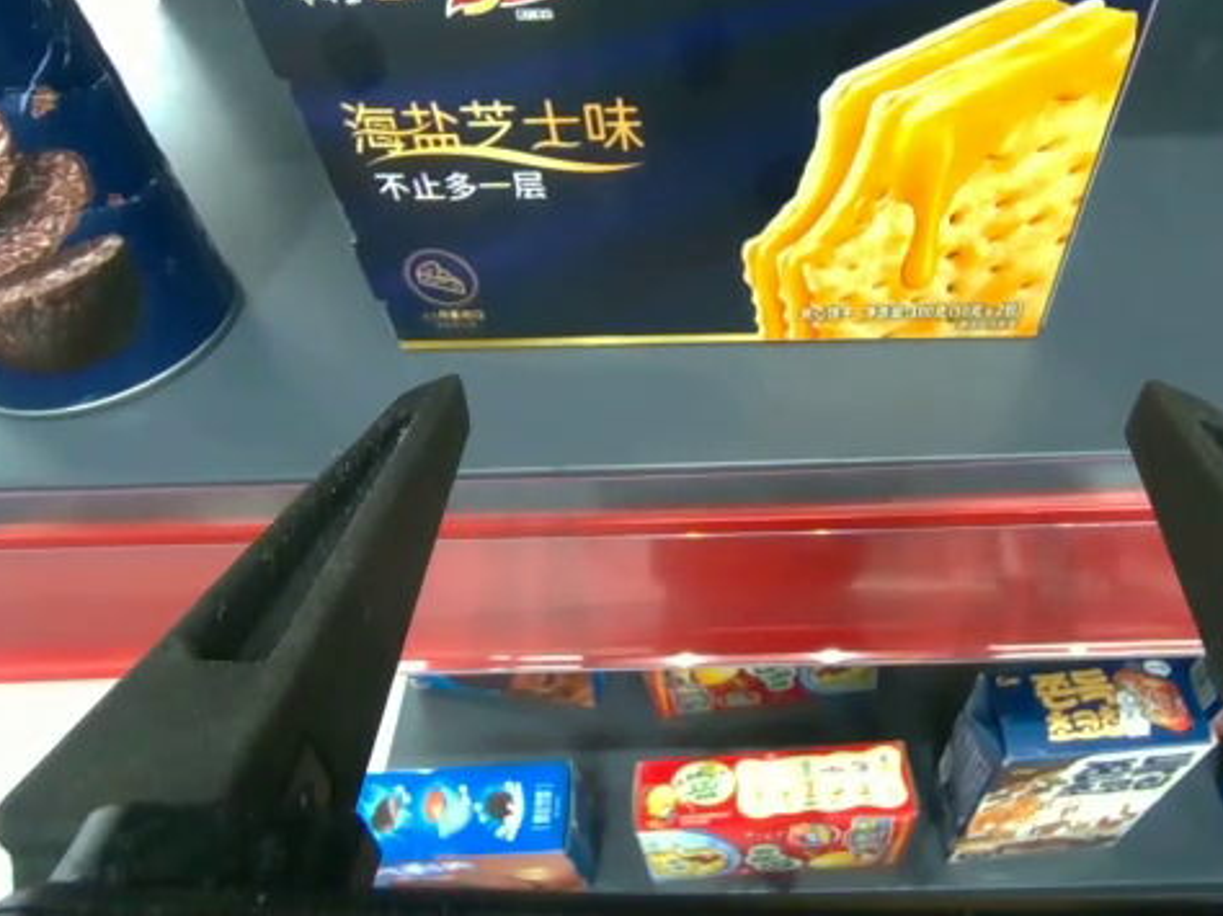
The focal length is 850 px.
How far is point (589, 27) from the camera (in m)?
0.147
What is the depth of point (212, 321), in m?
0.208
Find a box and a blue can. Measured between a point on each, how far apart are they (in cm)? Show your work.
Box: pixel (754, 166), depth ≈ 16.8 cm
Blue can: pixel (32, 220), depth ≈ 16.7 cm
Difference in the image plane ≈ 14.5 cm
Depth difference = 16.8 - 16.7 = 0.1 cm
Distance = √(difference in the image plane² + depth difference²) = √(14.5² + 0.1²) = 14.5 cm
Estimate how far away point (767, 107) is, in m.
0.158
